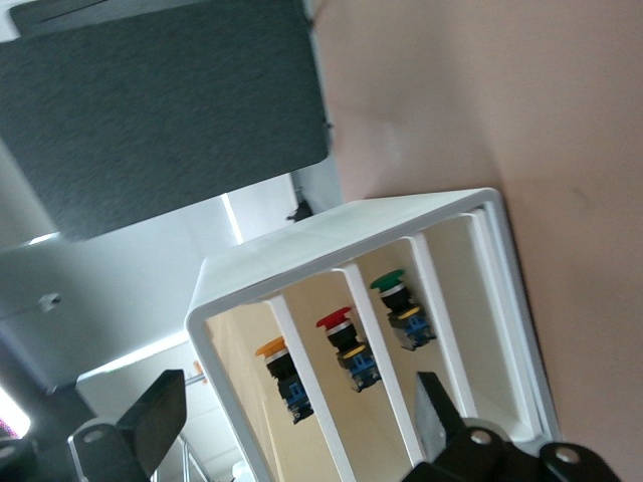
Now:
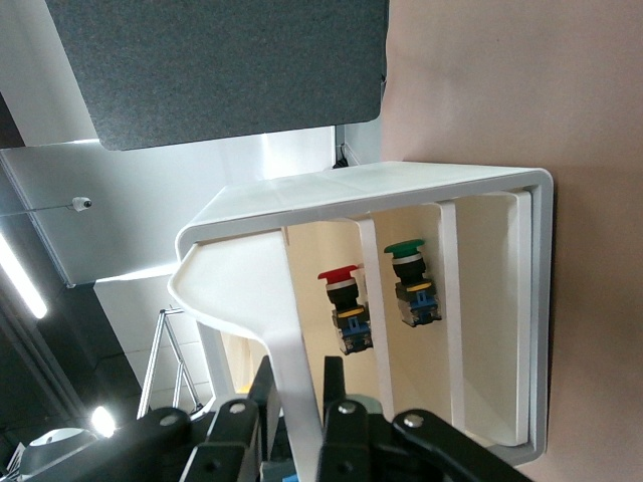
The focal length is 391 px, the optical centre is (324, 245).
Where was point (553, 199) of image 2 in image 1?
[504, 210]
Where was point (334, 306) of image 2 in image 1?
[337, 349]
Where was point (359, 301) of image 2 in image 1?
[358, 339]
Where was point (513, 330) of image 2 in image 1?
[502, 332]
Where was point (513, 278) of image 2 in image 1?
[489, 285]
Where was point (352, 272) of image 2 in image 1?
[346, 314]
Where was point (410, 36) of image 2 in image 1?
[345, 90]
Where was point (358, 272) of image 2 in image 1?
[351, 312]
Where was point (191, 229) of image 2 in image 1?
[196, 311]
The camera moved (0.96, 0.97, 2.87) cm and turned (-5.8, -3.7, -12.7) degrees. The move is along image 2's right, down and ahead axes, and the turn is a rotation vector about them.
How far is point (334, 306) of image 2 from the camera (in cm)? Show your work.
In image 1: (337, 349)
Lens distortion: small
With the camera's turn undone = (337, 349) rotated by (5.8, 3.7, 12.7) degrees = (343, 311)
Shift in x = 343 − 334 = 9 px, too small to triangulate
Estimated depth ≈ 36.4 cm
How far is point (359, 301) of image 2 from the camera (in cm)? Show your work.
In image 1: (358, 339)
Lens distortion: small
With the camera's turn undone = (358, 339) rotated by (5.8, 3.7, 12.7) degrees = (366, 307)
Shift in x = 366 − 359 = 7 px, too small to triangulate
Estimated depth ≈ 36.2 cm
